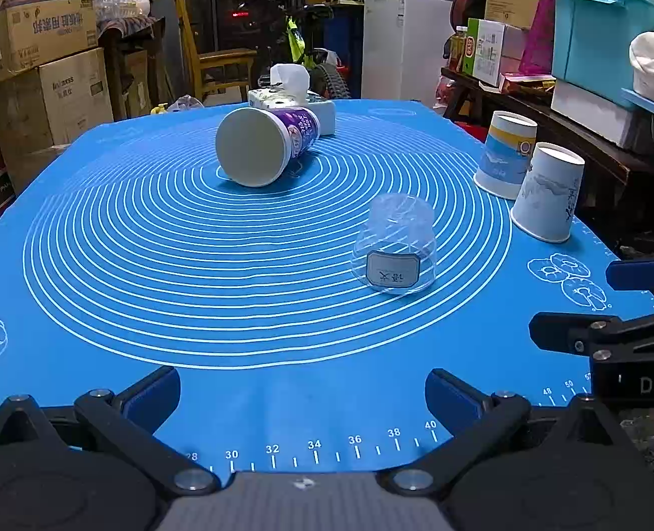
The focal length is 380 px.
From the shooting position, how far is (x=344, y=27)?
1.971m

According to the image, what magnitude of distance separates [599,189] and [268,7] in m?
1.393

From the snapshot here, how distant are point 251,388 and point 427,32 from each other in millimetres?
1570

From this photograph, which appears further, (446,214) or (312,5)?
(312,5)

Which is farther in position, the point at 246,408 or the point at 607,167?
the point at 607,167

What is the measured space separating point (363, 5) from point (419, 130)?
5.478 ft

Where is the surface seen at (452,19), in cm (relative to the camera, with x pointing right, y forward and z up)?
(49.5, 115.6, 94.9)

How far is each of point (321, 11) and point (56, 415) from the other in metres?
1.167

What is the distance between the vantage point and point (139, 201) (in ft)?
1.128

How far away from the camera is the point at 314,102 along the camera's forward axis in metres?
0.459

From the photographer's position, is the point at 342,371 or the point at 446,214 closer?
the point at 342,371

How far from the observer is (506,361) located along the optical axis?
197 mm

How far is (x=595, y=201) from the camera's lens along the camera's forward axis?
747mm

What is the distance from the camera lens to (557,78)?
0.709 m

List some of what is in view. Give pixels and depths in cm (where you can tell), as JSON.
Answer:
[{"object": "white fridge", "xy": [404, 38], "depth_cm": 131.3}, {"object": "teal bin", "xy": [606, 29]}, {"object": "clear glass cup", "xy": [397, 250]}, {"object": "blue mat", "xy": [153, 265], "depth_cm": 26.1}, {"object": "purple-and-white paper cup", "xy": [266, 144], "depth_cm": 33.5}, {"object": "tissue box", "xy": [288, 99]}]

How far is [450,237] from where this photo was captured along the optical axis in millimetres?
300

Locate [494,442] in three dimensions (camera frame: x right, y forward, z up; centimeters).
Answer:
(3.7, 7.0, -3.8)

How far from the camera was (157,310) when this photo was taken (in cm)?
22.3
